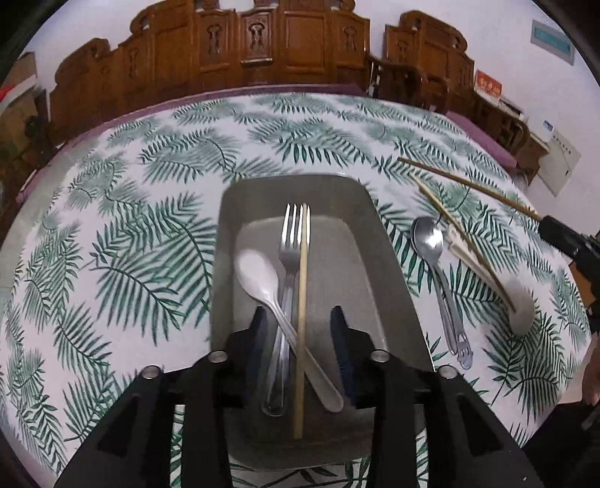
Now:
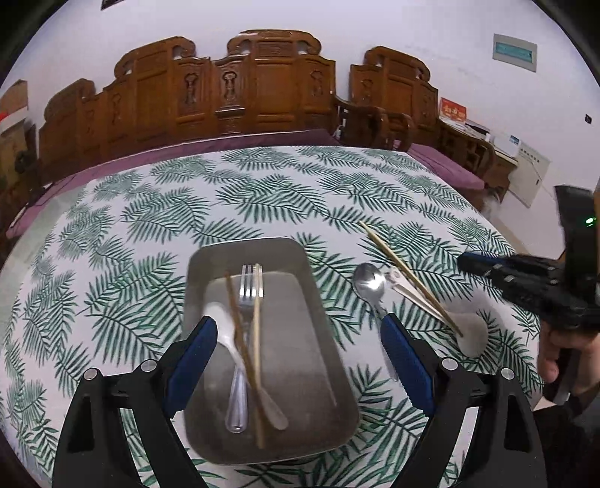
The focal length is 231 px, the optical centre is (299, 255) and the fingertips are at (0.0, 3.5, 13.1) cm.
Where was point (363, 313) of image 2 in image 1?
[422, 273]
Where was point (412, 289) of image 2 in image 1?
[468, 253]
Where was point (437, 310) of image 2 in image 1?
[492, 279]
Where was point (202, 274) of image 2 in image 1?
[235, 216]
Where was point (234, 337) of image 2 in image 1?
[277, 293]
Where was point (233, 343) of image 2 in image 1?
[275, 300]
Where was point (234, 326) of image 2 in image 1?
[276, 279]
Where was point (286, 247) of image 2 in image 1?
[340, 186]
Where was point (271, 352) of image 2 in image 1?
[319, 312]
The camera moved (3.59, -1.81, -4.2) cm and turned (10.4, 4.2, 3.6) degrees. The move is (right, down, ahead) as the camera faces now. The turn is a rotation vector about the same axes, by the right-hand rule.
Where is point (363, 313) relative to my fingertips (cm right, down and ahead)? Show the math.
Same point in image 1: (422, 273)
Lens distortion: too large to triangulate
Depth ≈ 25.2 cm
Right of the camera ≈ 7.3 cm
Down from the camera ≈ 6.7 cm
From the fingertips = (right, down, depth) − fingertips = (7.3, 6.7, 25.2) − (0.0, 3.5, 13.1) = (7.3, 3.2, 12.1) cm
Would the fingertips close on that exact spot? no
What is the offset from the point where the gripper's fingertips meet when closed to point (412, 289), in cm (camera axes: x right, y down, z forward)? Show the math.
Same point in image 1: (468, 253)
Lens distortion: too large to triangulate
Depth ≈ 27.0 cm
Right of the camera ≈ 14.5 cm
Down from the camera ≈ 4.4 cm
From the fingertips = (right, down, depth) − fingertips = (14.5, 4.4, 27.0) − (0.0, 3.5, 13.1) = (14.5, 0.9, 13.9) cm
Would the fingertips close on that exact spot? no
